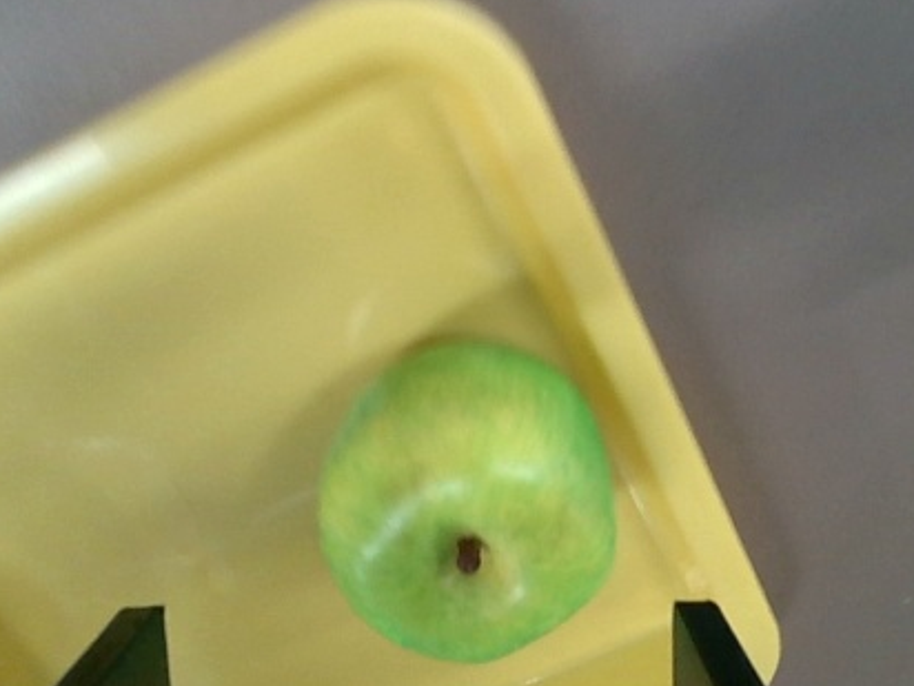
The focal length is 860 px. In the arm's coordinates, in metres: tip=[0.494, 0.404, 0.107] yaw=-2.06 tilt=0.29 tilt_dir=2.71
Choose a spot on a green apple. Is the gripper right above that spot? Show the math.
Green apple: pixel (464, 482)
Spot straight below the gripper: (428, 447)
Offset right in the picture: about 0.009 m
Offset up in the picture: about -0.006 m
Picture right, in the arm's axes = (cos(yaw), sin(yaw)) = (cos(-2.06), sin(-2.06)) = (-0.470, -0.883)
Picture up, in the arm's axes = (-sin(yaw), cos(yaw)) = (0.883, -0.470)
Move = offset right * picture right + offset up * picture up = 0.009 * (-0.470, -0.883) + (-0.006) * (0.883, -0.470) = (-0.010, -0.005) m
Goal = tip + move = (0.494, 0.404) + (-0.010, -0.005) = (0.484, 0.399) m
Distance to move = sqrt((-0.010)^2 + (-0.005)^2) = 0.011 m
Lined up (within 0.02 m)? 0.011 < 0.02, so yes
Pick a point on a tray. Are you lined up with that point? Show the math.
Tray: pixel (56, 409)
Spot straight below the gripper: (428, 447)
Offset right in the picture: about -0.118 m
Offset up in the picture: about -0.013 m, after correcting for the viewing angle (in raw pixels, the point is above the landing spot)
Picture right, in the arm's axes = (cos(yaw), sin(yaw)) = (cos(-2.06), sin(-2.06)) = (-0.470, -0.883)
Picture up, in the arm's axes = (-sin(yaw), cos(yaw)) = (0.883, -0.470)
Move = offset right * picture right + offset up * picture up = -0.118 * (-0.470, -0.883) + (-0.013) * (0.883, -0.470) = (0.044, 0.110) m
Goal = tip + move = (0.494, 0.404) + (0.044, 0.110) = (0.538, 0.514) m
Distance to move = sqrt(0.044^2 + 0.110^2) = 0.118 m
Lined up (within 0.02 m)? 0.118 >= 0.02, so no
